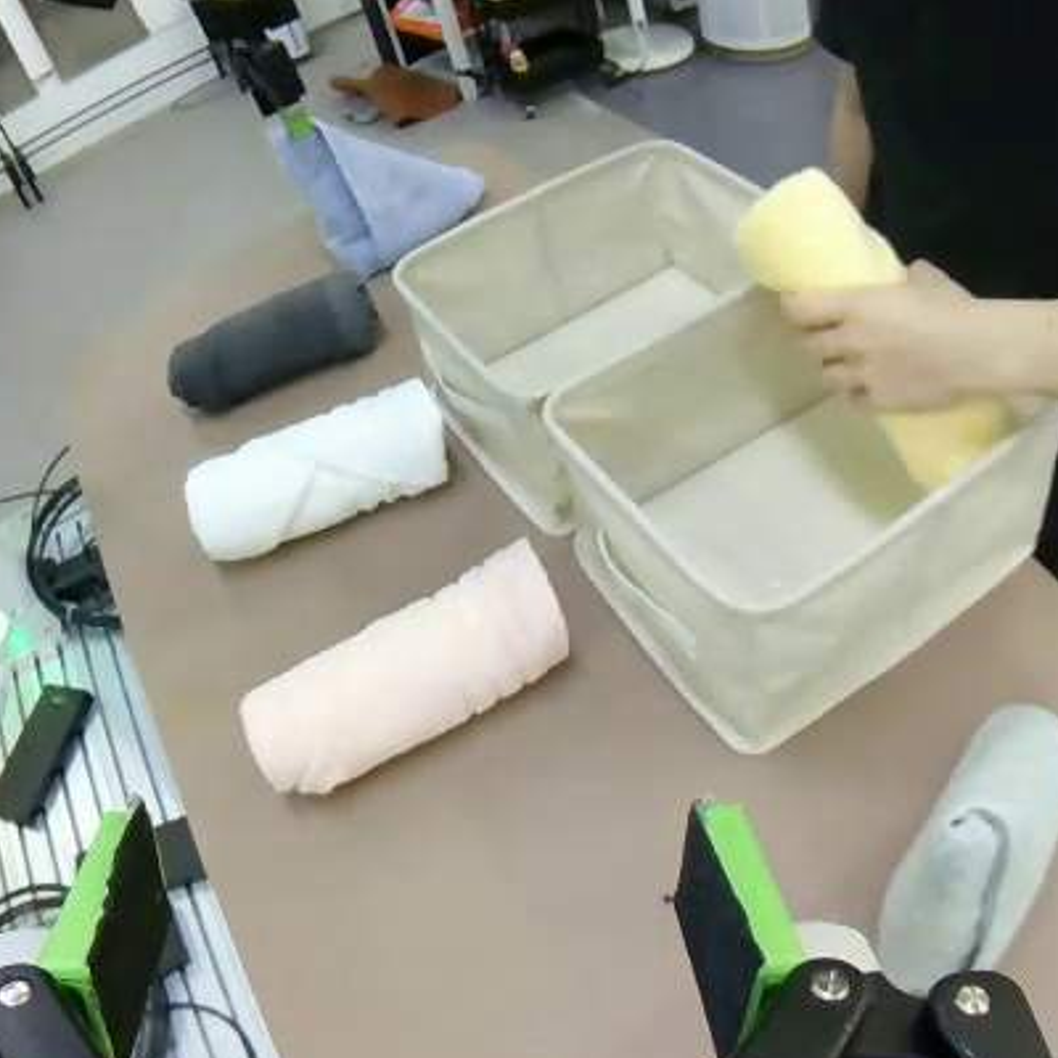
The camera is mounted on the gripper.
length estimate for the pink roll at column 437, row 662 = 21.2 cm
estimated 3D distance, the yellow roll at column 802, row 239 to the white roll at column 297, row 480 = 40.7 cm
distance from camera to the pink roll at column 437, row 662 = 59.1 cm
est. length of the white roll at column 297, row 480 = 20.9 cm
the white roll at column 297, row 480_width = 8.4 cm
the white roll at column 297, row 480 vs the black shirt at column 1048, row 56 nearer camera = The black shirt
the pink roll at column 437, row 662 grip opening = 8.1 cm
